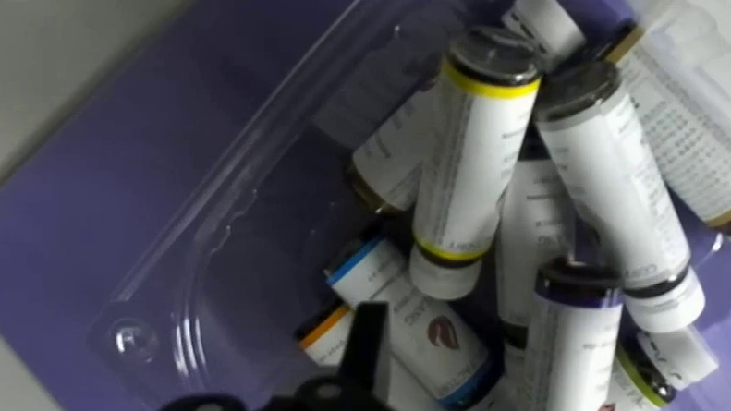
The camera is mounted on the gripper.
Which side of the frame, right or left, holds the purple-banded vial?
Right.
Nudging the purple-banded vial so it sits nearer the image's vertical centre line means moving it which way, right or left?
Left.
